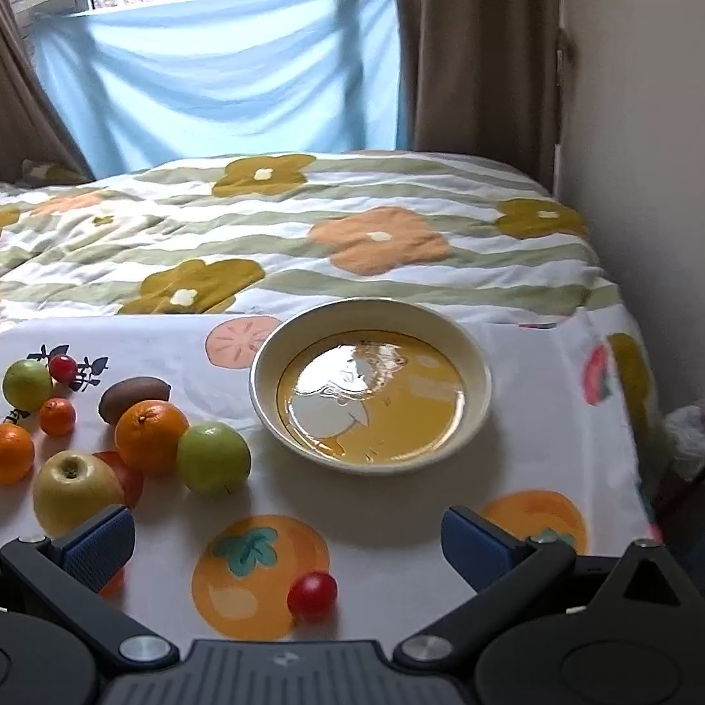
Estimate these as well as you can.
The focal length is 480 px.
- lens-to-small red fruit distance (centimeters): 27.8
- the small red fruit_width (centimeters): 3.1
